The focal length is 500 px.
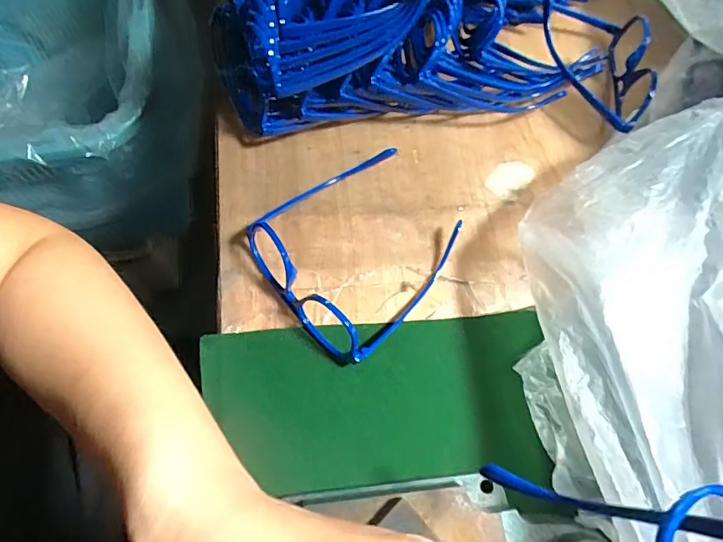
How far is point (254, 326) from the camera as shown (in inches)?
13.84

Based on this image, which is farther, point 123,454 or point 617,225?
point 617,225

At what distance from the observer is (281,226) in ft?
1.25

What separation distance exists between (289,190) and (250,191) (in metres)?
0.03

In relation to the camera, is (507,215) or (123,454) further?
(507,215)

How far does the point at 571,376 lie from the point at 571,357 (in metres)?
0.01

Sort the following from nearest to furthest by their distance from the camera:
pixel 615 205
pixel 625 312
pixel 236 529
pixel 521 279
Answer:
pixel 236 529 → pixel 625 312 → pixel 615 205 → pixel 521 279

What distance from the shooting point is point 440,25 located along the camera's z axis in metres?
0.36

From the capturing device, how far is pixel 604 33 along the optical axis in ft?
1.47

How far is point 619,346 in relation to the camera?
0.888 ft

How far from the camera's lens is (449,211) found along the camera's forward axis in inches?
15.53

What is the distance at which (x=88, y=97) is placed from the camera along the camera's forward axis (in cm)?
87.4

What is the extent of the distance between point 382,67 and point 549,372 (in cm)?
25.2

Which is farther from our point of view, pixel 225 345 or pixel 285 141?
pixel 285 141

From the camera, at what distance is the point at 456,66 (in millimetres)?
388

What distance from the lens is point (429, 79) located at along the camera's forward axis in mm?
375

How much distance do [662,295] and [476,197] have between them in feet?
0.51

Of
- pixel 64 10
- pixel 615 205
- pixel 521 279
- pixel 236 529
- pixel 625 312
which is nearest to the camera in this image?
pixel 236 529

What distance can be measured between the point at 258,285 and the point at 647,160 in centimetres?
27.6

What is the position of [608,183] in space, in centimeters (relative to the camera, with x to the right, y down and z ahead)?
(16.0, -5.7, 32.8)

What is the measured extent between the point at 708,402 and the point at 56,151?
0.59 meters

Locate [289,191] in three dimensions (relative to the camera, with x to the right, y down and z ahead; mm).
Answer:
(-58, -63, 390)

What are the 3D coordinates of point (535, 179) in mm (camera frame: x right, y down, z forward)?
(141, -75, 409)
